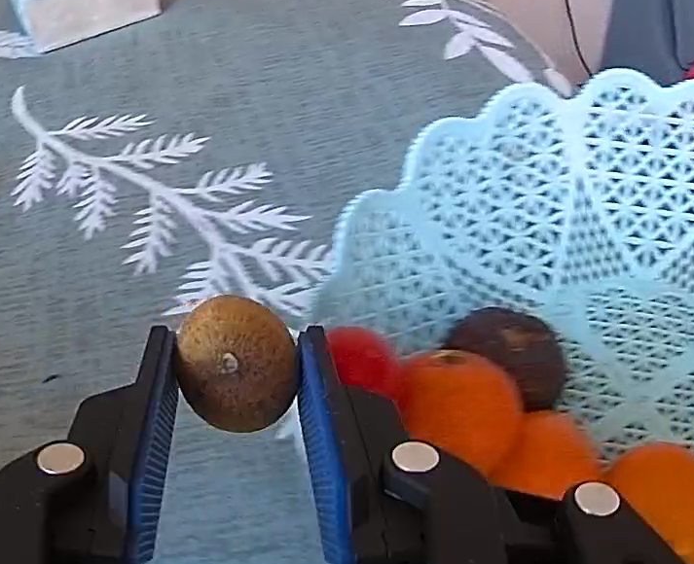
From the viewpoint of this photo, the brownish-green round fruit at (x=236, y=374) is 11 cm away.
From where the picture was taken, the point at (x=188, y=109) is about 30 cm away.
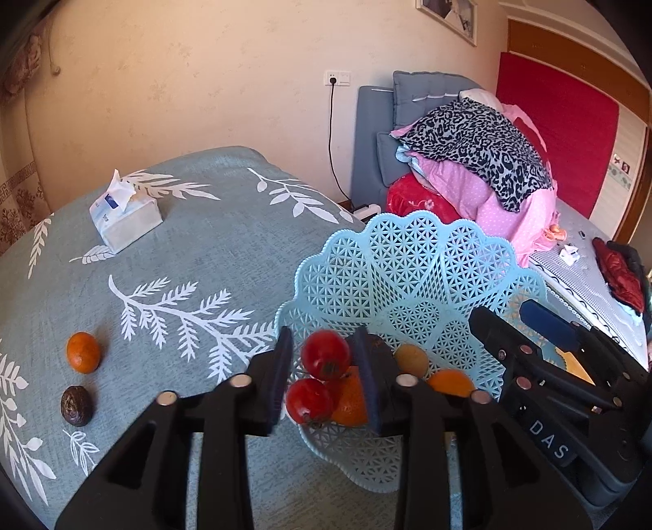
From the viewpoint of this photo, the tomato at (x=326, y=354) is 11 cm away.
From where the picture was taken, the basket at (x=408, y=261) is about 22 cm away.
